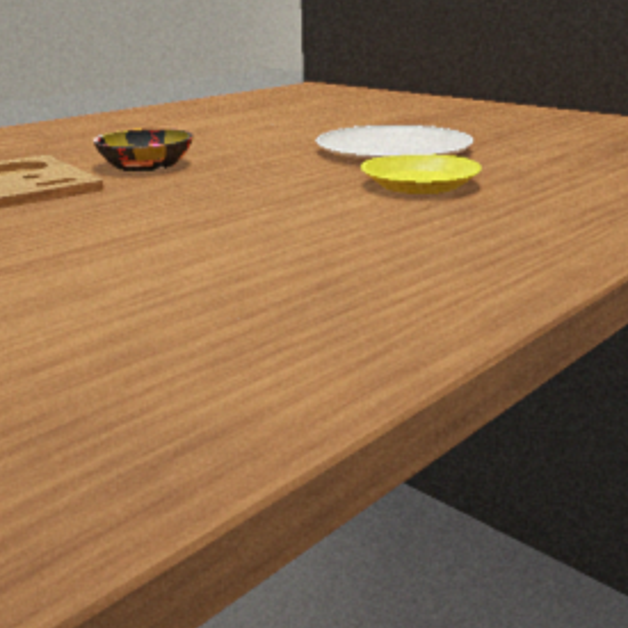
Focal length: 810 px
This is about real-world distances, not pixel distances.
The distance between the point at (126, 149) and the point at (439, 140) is 11.3 in.
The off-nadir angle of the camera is 67°.
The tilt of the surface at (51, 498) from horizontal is 0°.
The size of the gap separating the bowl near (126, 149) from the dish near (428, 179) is 6.0 in.
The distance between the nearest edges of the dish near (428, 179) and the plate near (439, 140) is 0.4 in.
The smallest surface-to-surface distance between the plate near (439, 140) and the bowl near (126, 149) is 4.3 in.
